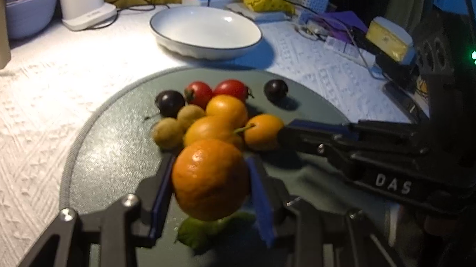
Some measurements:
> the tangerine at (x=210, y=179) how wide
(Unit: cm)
3.8 cm.
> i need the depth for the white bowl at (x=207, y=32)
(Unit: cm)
35.0 cm.
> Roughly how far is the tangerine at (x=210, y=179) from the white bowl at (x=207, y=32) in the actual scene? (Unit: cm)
30.4 cm.
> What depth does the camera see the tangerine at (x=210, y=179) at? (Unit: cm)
9.2 cm.
